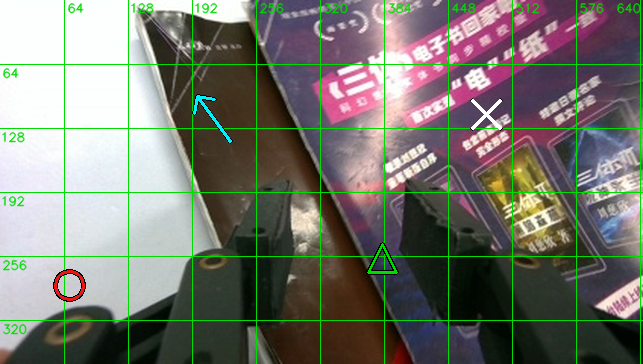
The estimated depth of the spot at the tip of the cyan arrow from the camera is 14.5 centimetres.
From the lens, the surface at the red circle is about 10.3 centimetres away.
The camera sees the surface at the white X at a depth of 15.7 centimetres.
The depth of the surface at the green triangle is 13.3 centimetres.
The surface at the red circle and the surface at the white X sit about 18.0 centimetres from each other.
